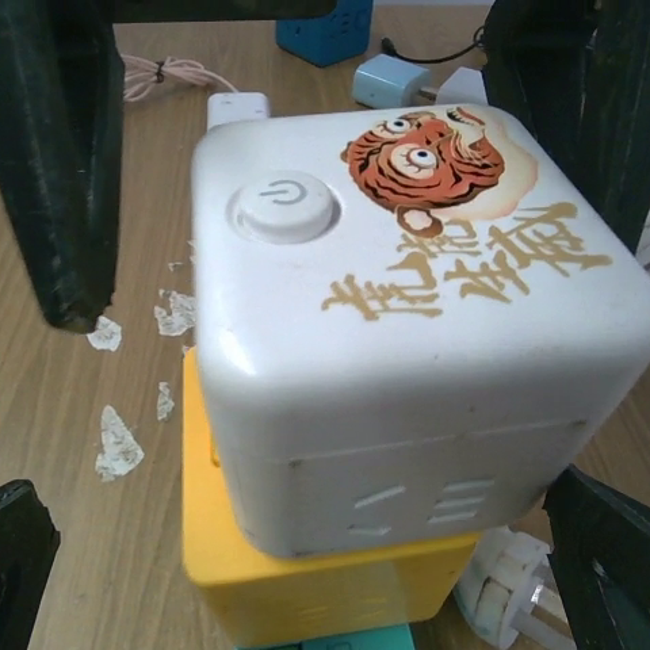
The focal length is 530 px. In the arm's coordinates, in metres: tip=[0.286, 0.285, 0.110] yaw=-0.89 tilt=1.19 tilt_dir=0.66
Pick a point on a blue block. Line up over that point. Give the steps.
Blue block: at (331, 39)
Where the gripper would land: (298, 509)
Gap right in the picture ≈ 0.034 m
Gap up in the picture ≈ 0.423 m
Picture right, in the arm's axes = (cos(yaw), sin(yaw)) = (cos(-0.89), sin(-0.89)) = (0.629, -0.777)
Picture up, in the arm's axes = (-sin(yaw), cos(yaw)) = (0.777, 0.629)
Move = gap right × picture right + gap up × picture up = 0.034 × (0.629, -0.777) + 0.423 × (0.777, 0.629) = (0.350, 0.240) m
New position = tip + move = (0.286, 0.285) + (0.350, 0.240) = (0.636, 0.525) m
Length of the move = √(0.350² + 0.240²) = 0.424 m
Lined up before the move (within 0.02 m)? 0.424 ≥ 0.02, so no
